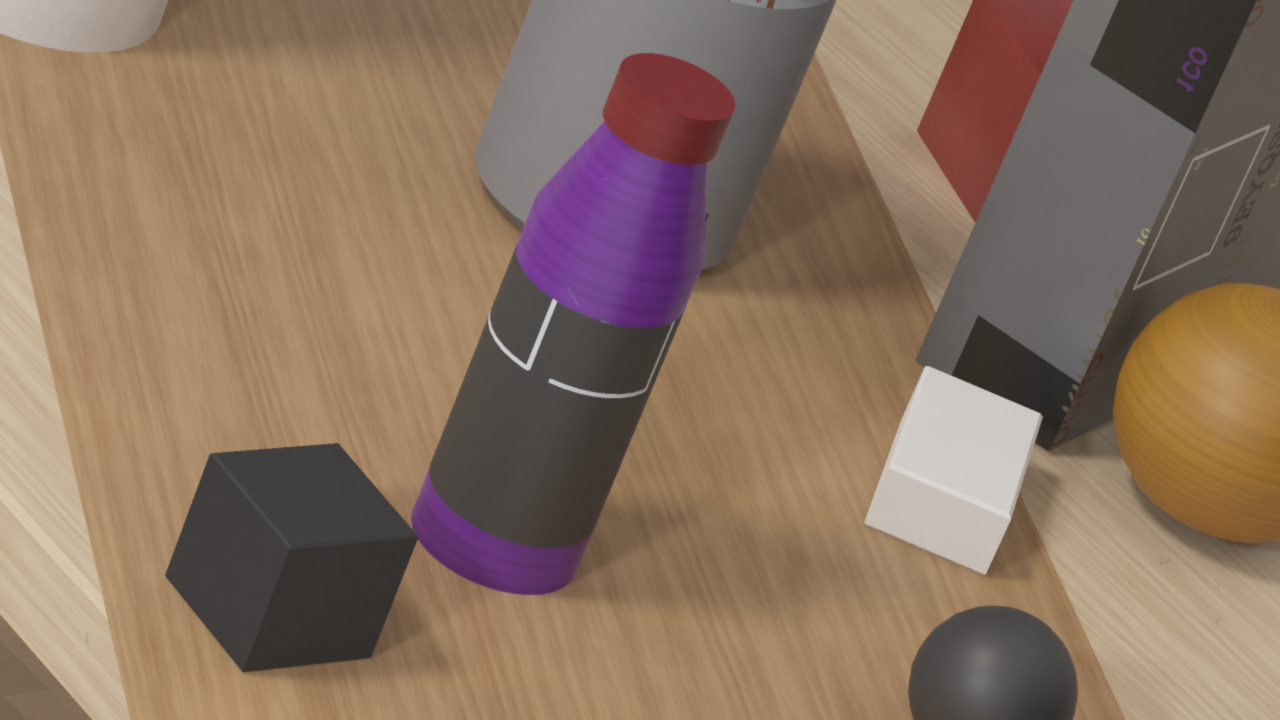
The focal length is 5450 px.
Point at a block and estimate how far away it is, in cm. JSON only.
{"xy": [954, 470], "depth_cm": 146.7}
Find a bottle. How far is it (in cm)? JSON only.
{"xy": [576, 336], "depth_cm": 134.0}
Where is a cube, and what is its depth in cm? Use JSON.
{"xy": [290, 556], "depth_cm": 129.0}
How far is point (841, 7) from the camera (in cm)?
173.8
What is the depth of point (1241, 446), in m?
1.489
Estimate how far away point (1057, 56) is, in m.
1.504
